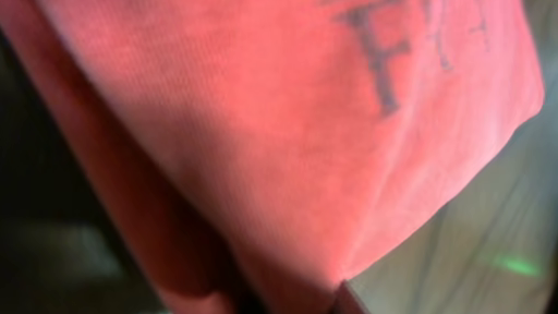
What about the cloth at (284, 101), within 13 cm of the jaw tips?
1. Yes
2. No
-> 1
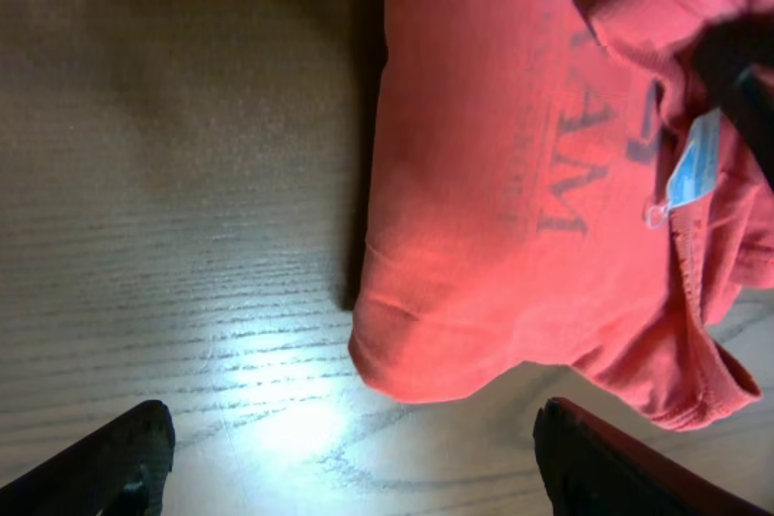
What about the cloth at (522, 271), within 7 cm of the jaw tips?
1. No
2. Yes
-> 1
